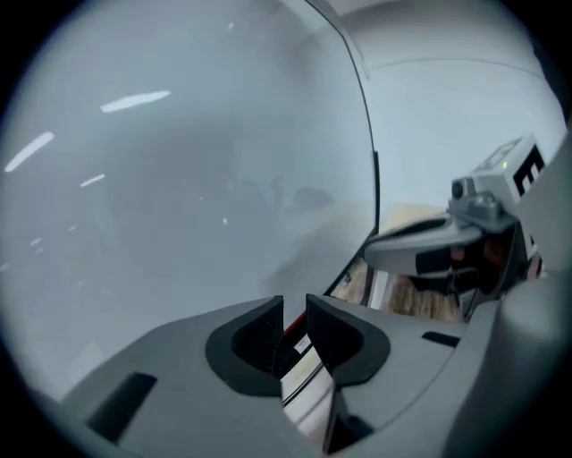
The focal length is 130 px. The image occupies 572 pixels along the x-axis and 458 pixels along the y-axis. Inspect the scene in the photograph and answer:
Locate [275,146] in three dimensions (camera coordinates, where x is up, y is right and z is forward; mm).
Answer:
(94, -15, 138)

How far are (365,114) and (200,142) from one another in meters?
0.58

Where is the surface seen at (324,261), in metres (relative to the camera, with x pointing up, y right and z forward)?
(-0.062, 0.068, 0.250)

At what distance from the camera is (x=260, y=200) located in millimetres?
136

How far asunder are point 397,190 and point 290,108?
4.753 ft

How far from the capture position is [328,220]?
23.9 cm

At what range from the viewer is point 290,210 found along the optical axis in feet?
0.55

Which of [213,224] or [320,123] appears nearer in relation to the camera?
[213,224]

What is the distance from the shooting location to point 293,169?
0.16m

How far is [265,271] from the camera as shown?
0.15 meters

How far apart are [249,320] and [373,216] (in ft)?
1.88

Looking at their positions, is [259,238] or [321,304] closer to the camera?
[321,304]

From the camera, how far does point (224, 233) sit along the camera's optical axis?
11.5cm

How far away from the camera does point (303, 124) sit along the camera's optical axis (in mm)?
162

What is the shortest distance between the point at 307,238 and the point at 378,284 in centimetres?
62.7

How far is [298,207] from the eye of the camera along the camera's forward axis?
17.8 cm

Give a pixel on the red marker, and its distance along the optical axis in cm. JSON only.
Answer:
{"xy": [298, 319], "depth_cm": 21.6}

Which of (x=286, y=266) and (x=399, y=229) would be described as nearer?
(x=399, y=229)
